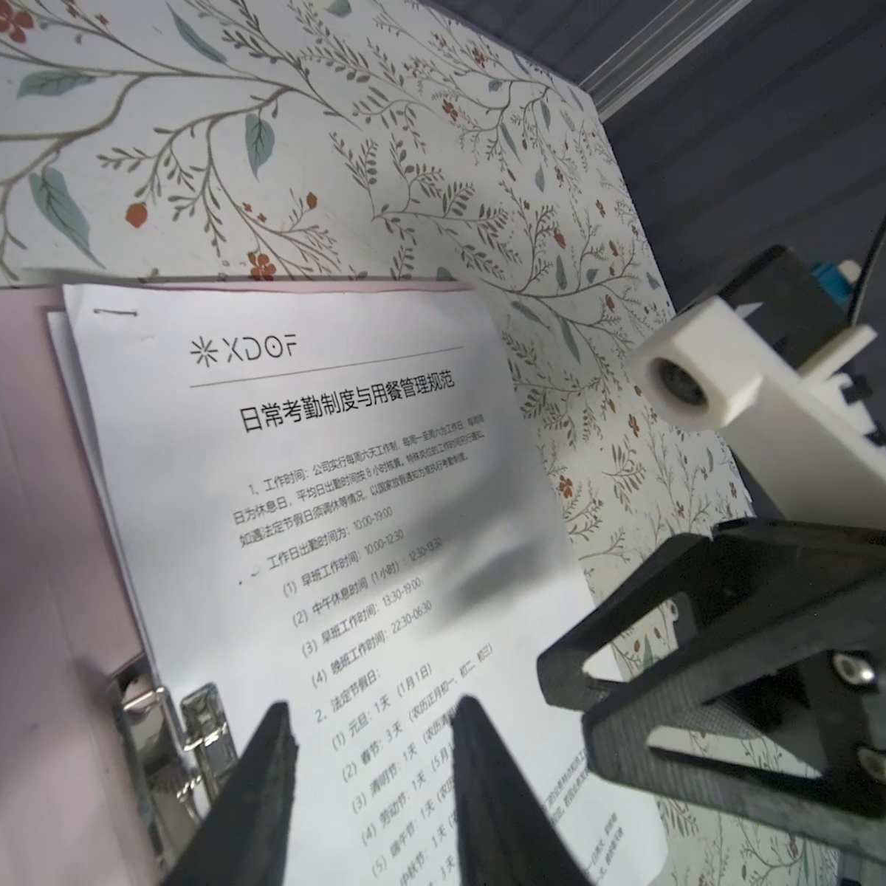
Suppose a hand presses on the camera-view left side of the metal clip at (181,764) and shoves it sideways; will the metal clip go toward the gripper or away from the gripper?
toward the gripper
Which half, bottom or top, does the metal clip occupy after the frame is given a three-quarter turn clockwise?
bottom
